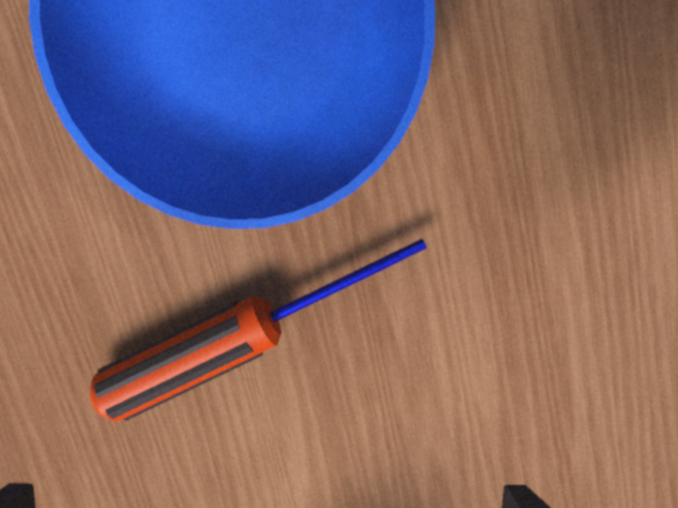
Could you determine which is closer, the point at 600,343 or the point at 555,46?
the point at 555,46

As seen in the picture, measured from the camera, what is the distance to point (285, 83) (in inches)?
7.24

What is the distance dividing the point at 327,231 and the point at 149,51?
88mm

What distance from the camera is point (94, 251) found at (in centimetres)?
19.8

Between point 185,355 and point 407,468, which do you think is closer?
point 185,355

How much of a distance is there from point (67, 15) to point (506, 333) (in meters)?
0.190

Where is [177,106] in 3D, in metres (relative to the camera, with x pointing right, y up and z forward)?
(-0.057, 0.051, 0.184)

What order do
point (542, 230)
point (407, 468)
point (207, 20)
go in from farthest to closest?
point (407, 468) > point (542, 230) > point (207, 20)

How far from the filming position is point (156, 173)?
0.172m

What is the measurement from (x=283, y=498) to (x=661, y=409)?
0.164 metres

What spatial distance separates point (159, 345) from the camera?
19.4 centimetres

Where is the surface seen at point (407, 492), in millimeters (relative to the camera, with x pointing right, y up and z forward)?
(30, -103, 227)

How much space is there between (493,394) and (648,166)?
106 mm

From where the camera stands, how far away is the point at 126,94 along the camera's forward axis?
0.175 m

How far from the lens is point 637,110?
0.195 meters

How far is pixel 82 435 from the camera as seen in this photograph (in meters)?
0.215

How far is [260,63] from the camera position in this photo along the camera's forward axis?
7.17 inches
